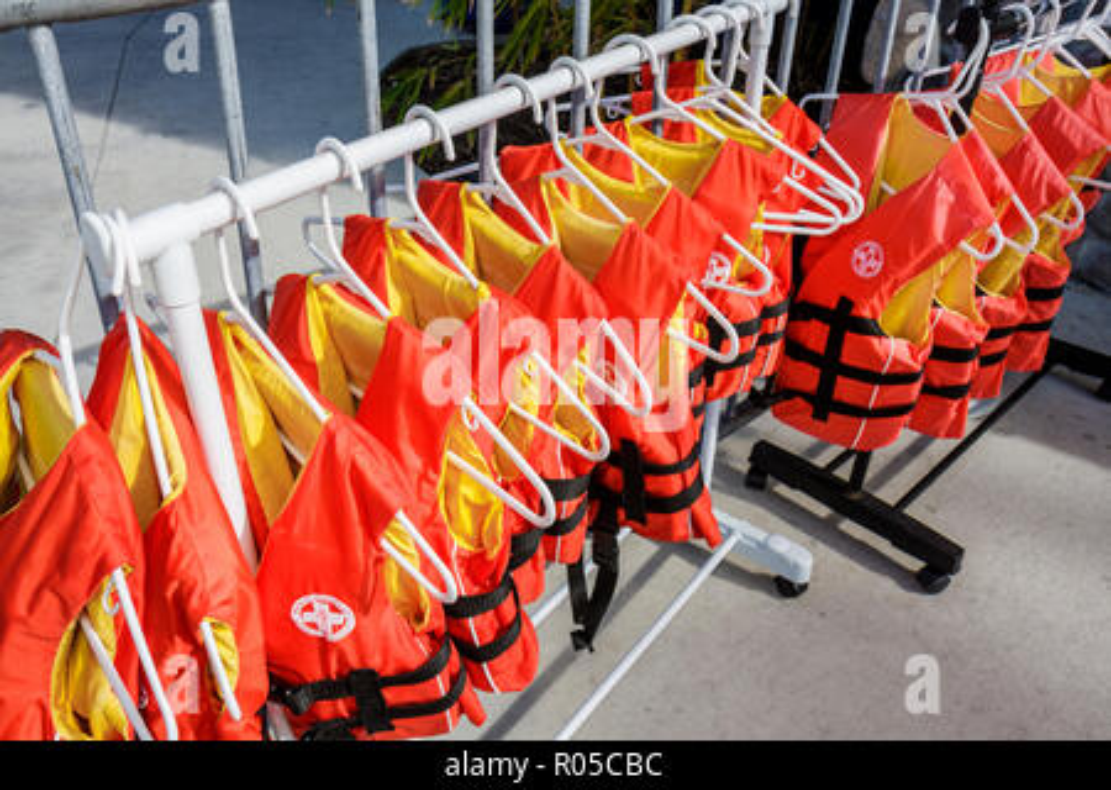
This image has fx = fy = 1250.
the orange life jacket @ (487, 381) z distance from camera (metres) = 1.28
the point at (615, 253) depth estimate (metres) = 1.43
the black webbing strap @ (369, 697) farther than the point at (82, 502) by (metres) = 0.24
distance camera to the white vertical pipe @ (201, 383) (metres) = 1.13
